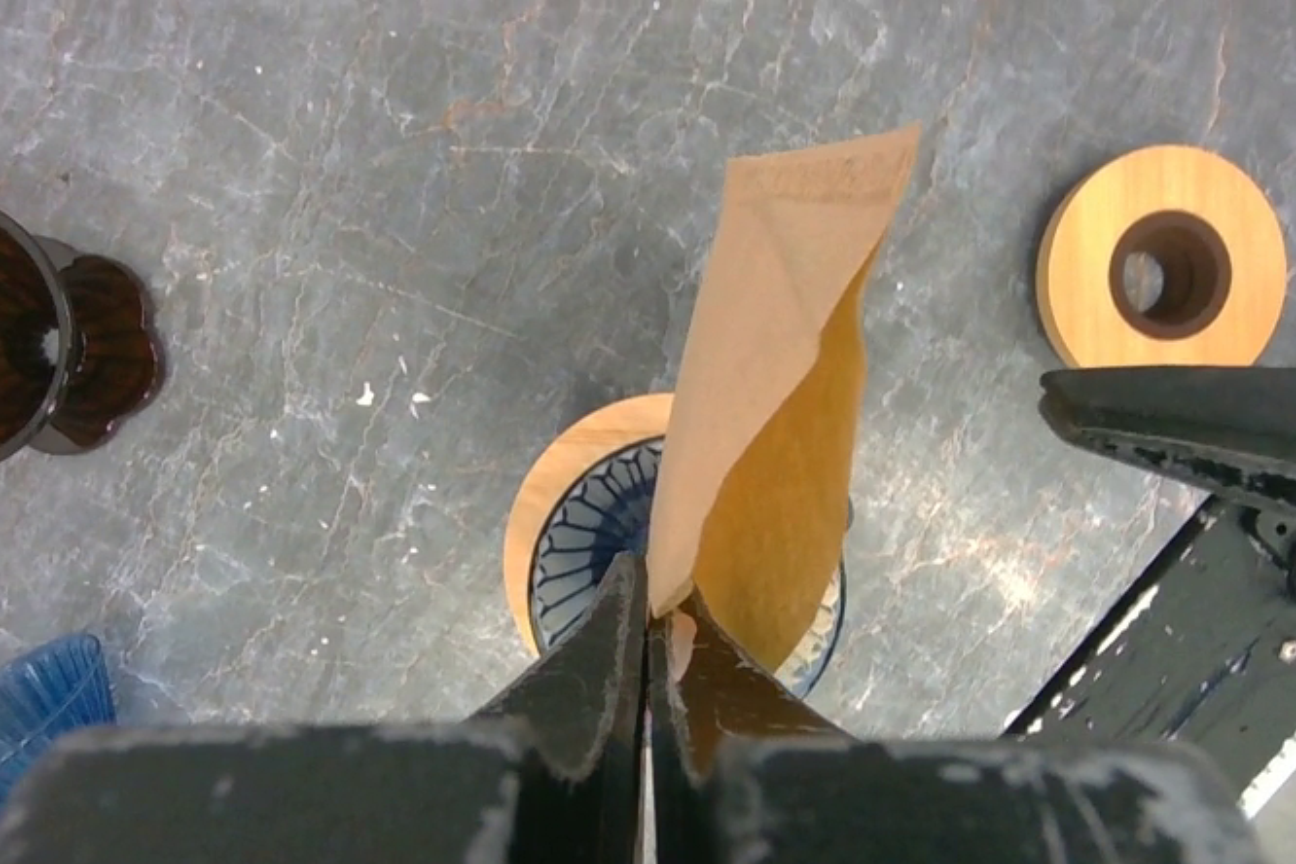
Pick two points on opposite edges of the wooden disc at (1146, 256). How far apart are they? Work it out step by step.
Physical span ≈ 12.1 cm
Edge pixels: (1037, 258), (1284, 254)
Apparent span = √((1284 - 1037)² + (258 - 254)²) = 247 px
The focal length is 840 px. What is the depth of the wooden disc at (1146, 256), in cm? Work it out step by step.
Depth = focal length × physical span / apparent span = 840 × 12.1 / 247 = 41.1 cm
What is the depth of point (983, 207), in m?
0.409
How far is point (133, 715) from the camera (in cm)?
39.6
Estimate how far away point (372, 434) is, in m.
0.395
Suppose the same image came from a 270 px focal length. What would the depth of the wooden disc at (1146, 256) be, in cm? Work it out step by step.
Depth = focal length × physical span / apparent span = 270 × 12.1 / 247 = 13.2 cm
